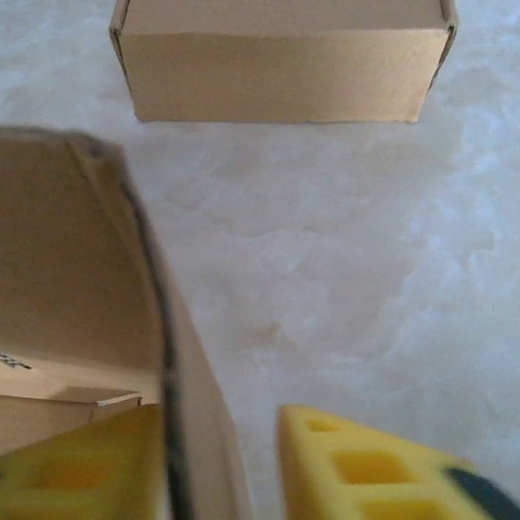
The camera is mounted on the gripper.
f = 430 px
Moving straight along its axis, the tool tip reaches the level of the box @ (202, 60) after 15 cm.
